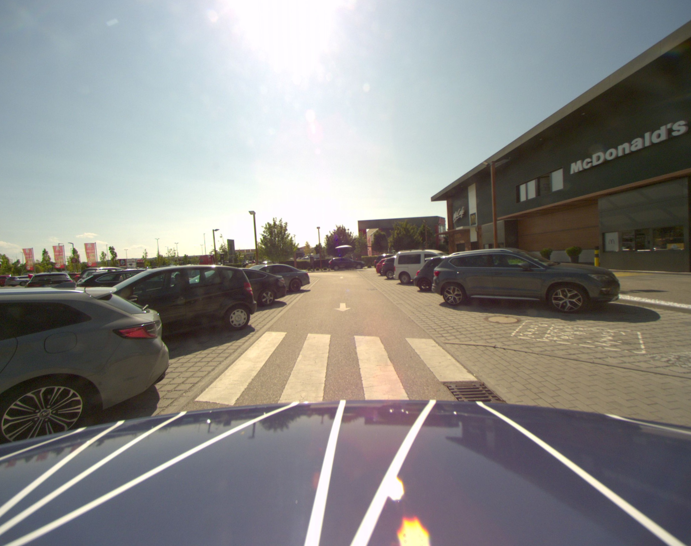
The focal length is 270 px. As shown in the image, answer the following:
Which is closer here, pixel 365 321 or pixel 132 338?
pixel 132 338

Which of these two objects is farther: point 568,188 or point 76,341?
point 568,188

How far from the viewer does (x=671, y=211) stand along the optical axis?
1113cm

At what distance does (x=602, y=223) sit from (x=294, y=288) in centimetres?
1635

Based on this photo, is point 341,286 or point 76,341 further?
point 341,286

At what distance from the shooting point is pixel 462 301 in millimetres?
7781

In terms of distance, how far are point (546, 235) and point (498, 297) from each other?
16308 millimetres

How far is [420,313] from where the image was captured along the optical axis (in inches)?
322

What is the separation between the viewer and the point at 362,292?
13357mm

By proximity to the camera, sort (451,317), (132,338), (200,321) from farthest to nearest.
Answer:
(451,317)
(200,321)
(132,338)

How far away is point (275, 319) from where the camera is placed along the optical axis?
7999mm

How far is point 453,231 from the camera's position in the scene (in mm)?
31626

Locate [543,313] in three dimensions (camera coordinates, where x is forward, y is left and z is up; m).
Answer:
(7.02, -5.18, -1.06)

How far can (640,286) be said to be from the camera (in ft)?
32.6

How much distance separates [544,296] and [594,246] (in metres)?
13.8

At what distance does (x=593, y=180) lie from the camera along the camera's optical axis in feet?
50.6

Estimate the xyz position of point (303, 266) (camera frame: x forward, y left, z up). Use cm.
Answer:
(4098, 653, 97)

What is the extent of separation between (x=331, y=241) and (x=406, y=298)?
2965 centimetres

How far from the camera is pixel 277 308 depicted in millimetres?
9729

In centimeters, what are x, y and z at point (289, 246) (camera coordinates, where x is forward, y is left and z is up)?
(2286, 484, 227)

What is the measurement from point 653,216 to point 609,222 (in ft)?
6.49

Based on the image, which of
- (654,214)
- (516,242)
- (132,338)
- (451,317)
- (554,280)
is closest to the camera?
(132,338)

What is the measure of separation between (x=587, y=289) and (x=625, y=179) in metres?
13.1
